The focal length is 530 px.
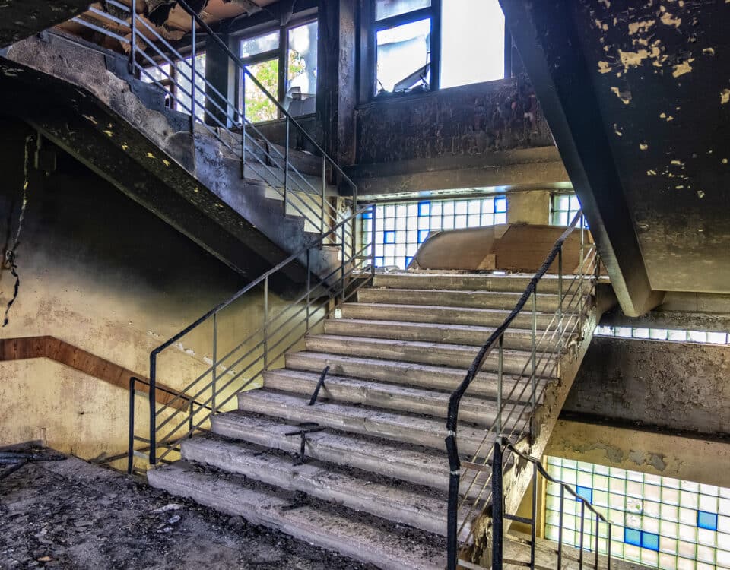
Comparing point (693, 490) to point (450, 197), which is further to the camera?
point (450, 197)

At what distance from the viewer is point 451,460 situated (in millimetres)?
2920

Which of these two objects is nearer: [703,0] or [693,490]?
[703,0]

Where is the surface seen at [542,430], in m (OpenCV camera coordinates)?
(1.44, 1.18, 4.27)

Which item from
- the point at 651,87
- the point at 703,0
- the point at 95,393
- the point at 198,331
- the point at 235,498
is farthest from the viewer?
the point at 198,331

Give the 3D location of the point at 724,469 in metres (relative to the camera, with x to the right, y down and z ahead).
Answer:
(3.72, 1.91, 5.47)

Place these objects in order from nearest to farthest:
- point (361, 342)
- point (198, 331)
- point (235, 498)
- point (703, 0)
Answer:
point (703, 0) < point (235, 498) < point (361, 342) < point (198, 331)

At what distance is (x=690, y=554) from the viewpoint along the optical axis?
6.40m

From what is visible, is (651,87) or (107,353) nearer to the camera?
(651,87)

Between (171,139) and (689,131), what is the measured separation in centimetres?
432

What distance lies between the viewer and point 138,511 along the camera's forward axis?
415 centimetres

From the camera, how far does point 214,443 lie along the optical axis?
4.84 metres

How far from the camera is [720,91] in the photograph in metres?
2.62

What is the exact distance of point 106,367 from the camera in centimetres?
704

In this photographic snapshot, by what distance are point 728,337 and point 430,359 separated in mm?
3263

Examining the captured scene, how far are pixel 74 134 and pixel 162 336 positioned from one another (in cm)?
324

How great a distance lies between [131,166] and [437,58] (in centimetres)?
526

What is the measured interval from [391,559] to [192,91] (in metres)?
4.70

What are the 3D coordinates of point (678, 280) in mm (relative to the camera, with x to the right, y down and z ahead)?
(2786, -37, 4688)

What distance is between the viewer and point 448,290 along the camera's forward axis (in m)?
6.21

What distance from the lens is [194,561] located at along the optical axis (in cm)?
346

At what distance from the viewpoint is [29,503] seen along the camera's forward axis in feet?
14.4

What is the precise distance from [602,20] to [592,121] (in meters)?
0.59
